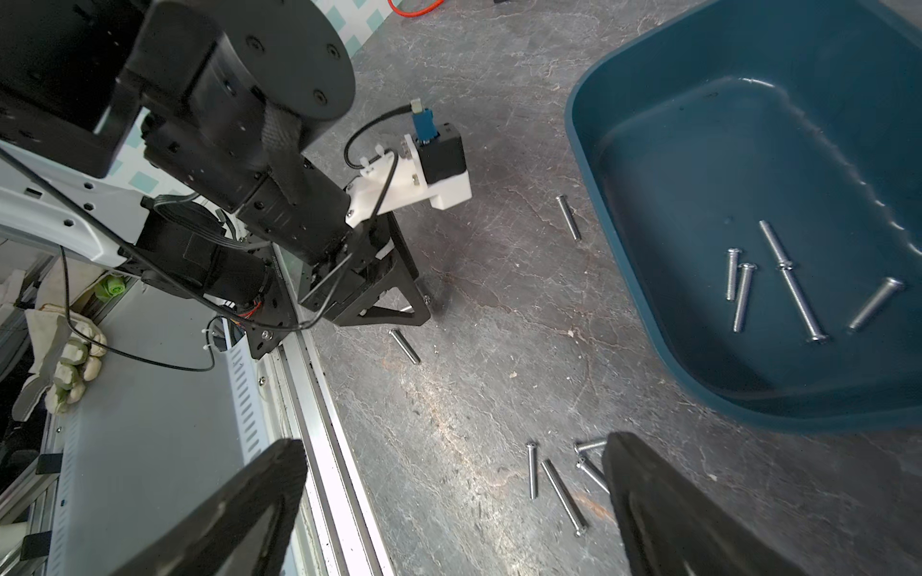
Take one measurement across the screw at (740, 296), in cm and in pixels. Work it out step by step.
Real size: about 4.3 cm
Edges: (733, 330), (749, 263)
Size in pixels = sqrt((749 - 733)^2 + (330 - 263)^2) = 69 px
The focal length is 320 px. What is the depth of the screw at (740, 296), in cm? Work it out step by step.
Distance from the camera = focal length * real size / size in pixels = 320 * 4.3 / 69 = 19.9 cm
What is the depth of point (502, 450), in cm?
24.6
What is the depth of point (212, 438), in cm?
39.1
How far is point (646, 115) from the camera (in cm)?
27.8
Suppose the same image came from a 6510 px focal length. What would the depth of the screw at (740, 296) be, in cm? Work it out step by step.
Distance from the camera = focal length * real size / size in pixels = 6510 * 4.3 / 69 = 405.7 cm
